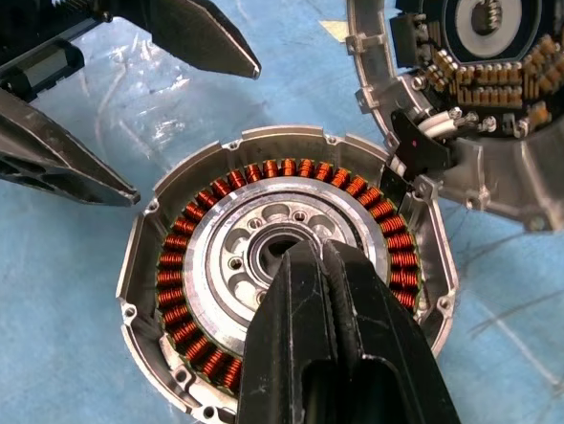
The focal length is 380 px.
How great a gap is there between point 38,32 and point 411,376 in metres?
0.163

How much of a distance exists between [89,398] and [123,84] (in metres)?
0.163

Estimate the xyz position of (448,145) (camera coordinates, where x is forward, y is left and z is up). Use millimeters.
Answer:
(98, -43, 17)

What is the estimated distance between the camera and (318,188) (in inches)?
4.94

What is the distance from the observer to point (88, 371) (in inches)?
4.73

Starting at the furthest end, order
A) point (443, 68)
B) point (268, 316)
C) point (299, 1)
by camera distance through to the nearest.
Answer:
1. point (299, 1)
2. point (443, 68)
3. point (268, 316)

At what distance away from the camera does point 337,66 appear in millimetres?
204

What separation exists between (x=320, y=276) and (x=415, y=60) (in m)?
0.062

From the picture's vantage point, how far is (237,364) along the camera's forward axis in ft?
0.331

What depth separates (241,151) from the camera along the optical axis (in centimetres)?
13.2

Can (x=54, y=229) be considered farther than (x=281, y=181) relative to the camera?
Yes

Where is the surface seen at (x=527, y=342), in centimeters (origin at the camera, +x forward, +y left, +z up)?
(11.8, -7.6, -4.1)

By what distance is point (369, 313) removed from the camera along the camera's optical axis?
0.214ft

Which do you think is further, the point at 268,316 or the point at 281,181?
the point at 281,181

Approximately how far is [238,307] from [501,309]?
3.41 inches

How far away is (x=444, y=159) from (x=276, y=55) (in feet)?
0.473

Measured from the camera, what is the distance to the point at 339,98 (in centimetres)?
18.8

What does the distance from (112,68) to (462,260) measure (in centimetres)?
21.0

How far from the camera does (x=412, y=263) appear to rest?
110 mm

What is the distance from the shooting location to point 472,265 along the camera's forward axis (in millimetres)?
134

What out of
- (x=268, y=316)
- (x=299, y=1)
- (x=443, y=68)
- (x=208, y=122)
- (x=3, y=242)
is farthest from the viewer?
(x=299, y=1)

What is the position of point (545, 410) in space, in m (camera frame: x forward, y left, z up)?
(0.107, -0.074, -0.056)

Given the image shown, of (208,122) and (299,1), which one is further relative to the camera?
(299,1)
